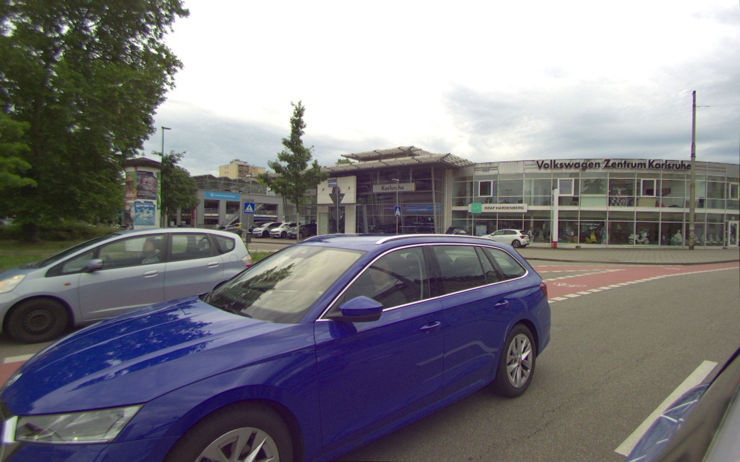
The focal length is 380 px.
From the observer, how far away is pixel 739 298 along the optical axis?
882 cm

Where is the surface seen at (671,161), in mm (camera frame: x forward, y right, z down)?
(31492, 25184, -5123)

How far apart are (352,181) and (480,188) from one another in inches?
526

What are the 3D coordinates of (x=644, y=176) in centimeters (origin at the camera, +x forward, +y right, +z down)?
(3148, 2303, -395)

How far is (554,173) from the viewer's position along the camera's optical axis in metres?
32.4

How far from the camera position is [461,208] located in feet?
118

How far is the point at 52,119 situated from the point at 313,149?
15911mm

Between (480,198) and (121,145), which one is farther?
(480,198)

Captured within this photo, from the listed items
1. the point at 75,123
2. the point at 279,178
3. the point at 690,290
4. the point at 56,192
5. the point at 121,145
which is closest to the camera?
the point at 690,290

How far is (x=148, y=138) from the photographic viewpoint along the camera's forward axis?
87.5 ft

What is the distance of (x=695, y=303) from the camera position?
8134mm

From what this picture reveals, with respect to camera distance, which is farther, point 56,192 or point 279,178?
point 56,192

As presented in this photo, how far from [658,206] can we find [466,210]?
15.4m

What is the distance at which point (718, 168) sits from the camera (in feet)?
106

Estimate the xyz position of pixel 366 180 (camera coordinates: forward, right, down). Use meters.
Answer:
(41.65, 0.12, -4.81)

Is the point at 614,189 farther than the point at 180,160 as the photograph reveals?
Yes

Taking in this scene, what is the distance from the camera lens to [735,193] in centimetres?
3276

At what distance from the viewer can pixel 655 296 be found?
901 cm

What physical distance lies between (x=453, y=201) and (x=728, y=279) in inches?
987

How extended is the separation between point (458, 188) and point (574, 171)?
9939 millimetres

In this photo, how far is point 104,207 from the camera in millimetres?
21934

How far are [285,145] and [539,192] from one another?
83.5ft

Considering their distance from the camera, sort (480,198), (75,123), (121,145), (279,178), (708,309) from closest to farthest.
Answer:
(708,309) → (279,178) → (75,123) → (121,145) → (480,198)
